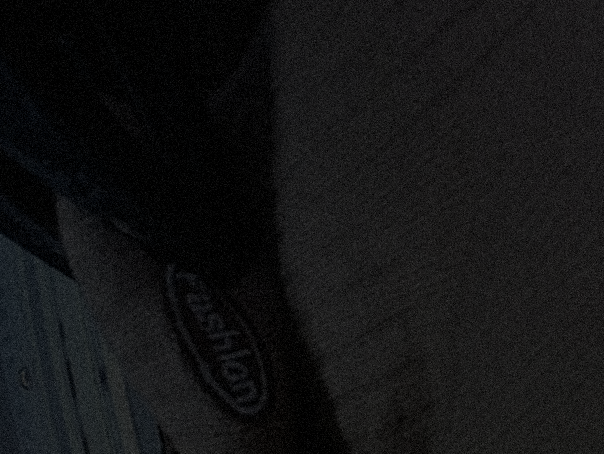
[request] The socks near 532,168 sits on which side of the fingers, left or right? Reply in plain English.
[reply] My answer: right.
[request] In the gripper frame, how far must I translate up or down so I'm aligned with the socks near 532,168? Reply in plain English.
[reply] Roughly 6.1 cm up.
